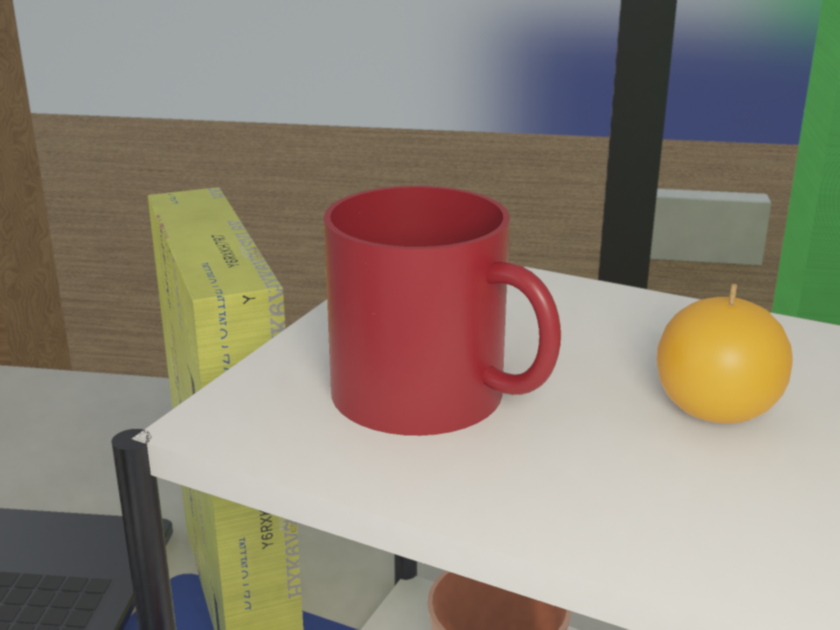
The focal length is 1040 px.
Q: How wide is the mug located at (426, 309) from the gripper's point of view, in meters?
A: The true width of the mug located at (426, 309) is 0.108 meters.
Q: How far back from the lens is the mug located at (426, 309), in meters?
A: The mug located at (426, 309) has a depth from the camera of 0.462 meters.
Q: Please report the distance between the lens and the box. Measure in meters.
A: Measured from the camera, the box is 0.618 meters away.
